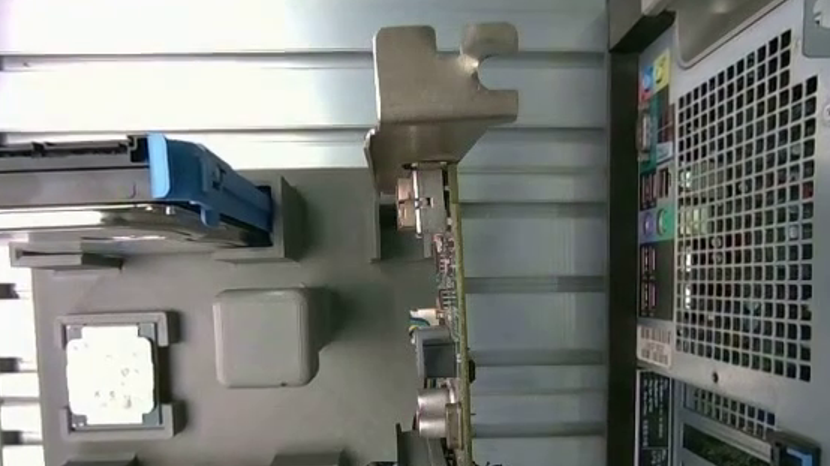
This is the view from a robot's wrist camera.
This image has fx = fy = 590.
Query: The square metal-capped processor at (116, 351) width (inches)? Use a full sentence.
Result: The true width of the square metal-capped processor at (116, 351) is 1.9 inches.
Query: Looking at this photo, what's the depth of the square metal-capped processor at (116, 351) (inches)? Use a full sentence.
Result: The estimated depth of the square metal-capped processor at (116, 351) from the camera is 11.5 inches.
